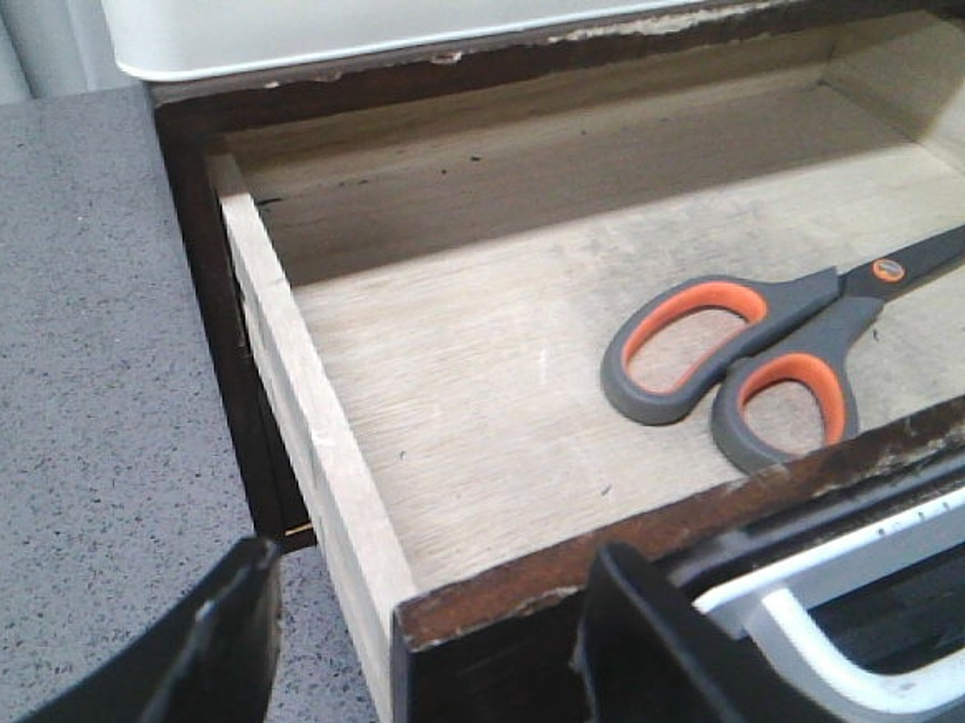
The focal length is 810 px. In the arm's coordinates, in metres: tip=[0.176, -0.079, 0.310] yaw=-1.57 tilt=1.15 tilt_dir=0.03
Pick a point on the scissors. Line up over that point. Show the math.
Scissors: at (804, 322)
Spot straight below the gripper: (434, 694)
Error right in the picture ≈ 0.129 m
Error up in the picture ≈ 0.161 m
Picture right, in the arm's axes = (cos(yaw), sin(yaw)) = (cos(-1.57), sin(-1.57)) = (0.001, -1.000)
Picture up, in the arm's axes = (-sin(yaw), cos(yaw)) = (1.000, 0.001)
Move = error right · picture right + error up · picture up = 0.129 · (0.001, -1.000) + 0.161 · (1.000, 0.001) = (0.161, -0.129) m
Target = tip + move = (0.176, -0.079) + (0.161, -0.129) = (0.337, -0.208) m
Distance to move = √(0.161² + (-0.129)²) = 0.206 m
Already lined up (within 0.02 m)? 0.206 ≥ 0.02, so no
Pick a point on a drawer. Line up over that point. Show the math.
Drawer: at (443, 256)
Spot straight below the gripper: (434, 694)
Error right in the picture ≈ 0.001 m
Error up in the picture ≈ 0.199 m
Picture right, in the arm's axes = (cos(yaw), sin(yaw)) = (cos(-1.57), sin(-1.57)) = (0.001, -1.000)
Picture up, in the arm's axes = (-sin(yaw), cos(yaw)) = (1.000, 0.001)
Move = error right · picture right + error up · picture up = 0.001 · (0.001, -1.000) + 0.199 · (1.000, 0.001) = (0.199, -0.001) m
Target = tip + move = (0.176, -0.079) + (0.199, -0.001) = (0.375, -0.080) m
Distance to move = √(0.199² + (-0.001)²) = 0.199 m
Already lined up (within 0.02 m)? 0.199 ≥ 0.02, so no
